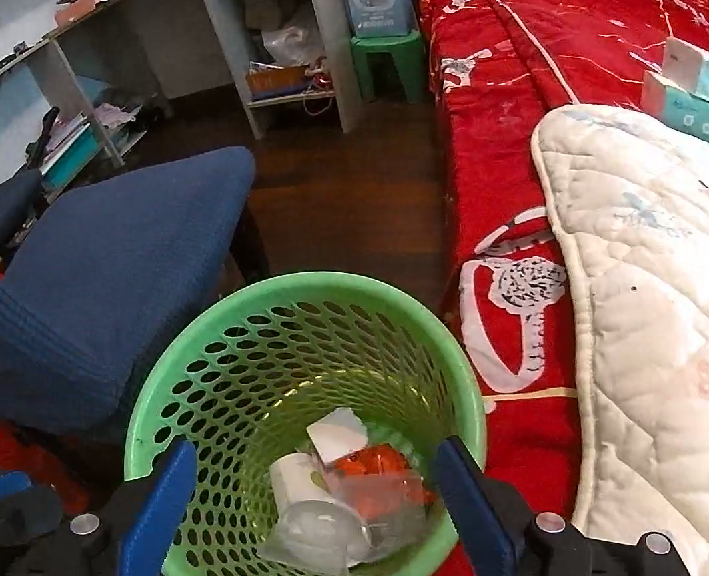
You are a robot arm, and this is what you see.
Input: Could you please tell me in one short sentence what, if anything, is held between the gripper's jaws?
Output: The jaws are open and nothing is held between them.
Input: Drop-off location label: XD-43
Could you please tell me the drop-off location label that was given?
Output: XD-43
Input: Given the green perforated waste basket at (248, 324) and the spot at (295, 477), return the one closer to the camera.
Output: The green perforated waste basket.
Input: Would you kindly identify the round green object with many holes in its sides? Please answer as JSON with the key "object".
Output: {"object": "waste basket"}
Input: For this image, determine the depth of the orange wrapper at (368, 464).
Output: Approx. 406 mm.
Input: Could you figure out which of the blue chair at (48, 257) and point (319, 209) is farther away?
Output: Point (319, 209).
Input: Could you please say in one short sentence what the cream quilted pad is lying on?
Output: The cream quilted pad is lying on the red patterned bed cover.
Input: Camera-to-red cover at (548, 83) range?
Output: Approx. 438 mm.
